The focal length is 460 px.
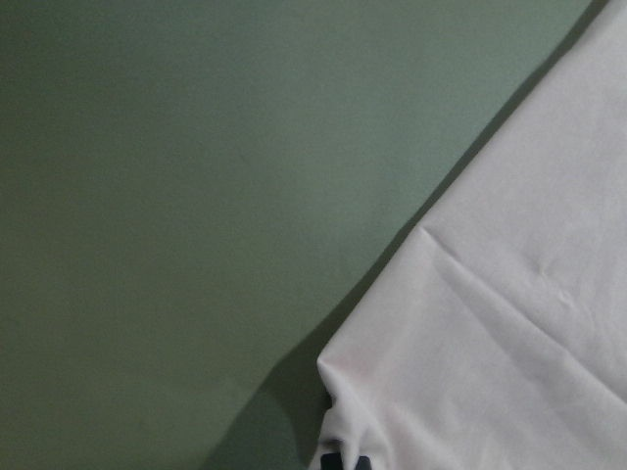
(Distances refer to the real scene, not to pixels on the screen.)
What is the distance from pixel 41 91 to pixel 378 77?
13.8 centimetres

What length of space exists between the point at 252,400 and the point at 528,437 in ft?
0.395

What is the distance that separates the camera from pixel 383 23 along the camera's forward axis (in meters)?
0.202

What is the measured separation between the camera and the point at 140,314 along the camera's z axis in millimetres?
179

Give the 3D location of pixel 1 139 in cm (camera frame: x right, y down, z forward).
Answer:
(-12.1, -3.8, 17.6)

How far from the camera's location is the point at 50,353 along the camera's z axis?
0.173m

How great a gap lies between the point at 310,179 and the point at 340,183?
13 millimetres

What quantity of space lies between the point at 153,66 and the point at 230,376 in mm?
130

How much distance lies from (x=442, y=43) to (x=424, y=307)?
0.118 m

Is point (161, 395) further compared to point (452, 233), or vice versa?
point (452, 233)

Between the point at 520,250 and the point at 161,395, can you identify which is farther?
the point at 520,250

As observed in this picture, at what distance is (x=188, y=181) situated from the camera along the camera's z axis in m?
0.185

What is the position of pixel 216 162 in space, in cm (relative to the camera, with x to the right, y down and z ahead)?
(-4.0, -3.1, 18.7)

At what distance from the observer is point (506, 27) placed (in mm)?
210

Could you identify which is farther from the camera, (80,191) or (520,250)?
(520,250)

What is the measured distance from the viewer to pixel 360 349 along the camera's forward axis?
189 mm

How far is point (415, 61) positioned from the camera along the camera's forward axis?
0.202 metres

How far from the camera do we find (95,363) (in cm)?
17.5

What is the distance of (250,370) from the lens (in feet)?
0.602

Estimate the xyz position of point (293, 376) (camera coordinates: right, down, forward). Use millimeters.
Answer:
(-8, 57, 186)

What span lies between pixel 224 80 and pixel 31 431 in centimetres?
15.6
